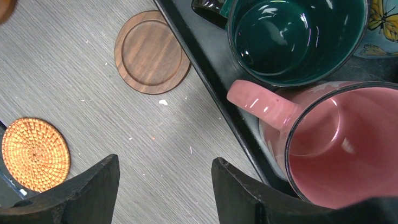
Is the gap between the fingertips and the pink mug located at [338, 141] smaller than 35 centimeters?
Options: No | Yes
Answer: Yes
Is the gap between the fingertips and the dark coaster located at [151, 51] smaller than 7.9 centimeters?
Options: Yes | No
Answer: No
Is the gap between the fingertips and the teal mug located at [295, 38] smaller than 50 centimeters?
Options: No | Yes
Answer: Yes
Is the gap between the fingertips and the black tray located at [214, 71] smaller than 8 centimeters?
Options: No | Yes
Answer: No
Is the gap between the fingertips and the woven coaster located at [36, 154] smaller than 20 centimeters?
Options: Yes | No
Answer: No
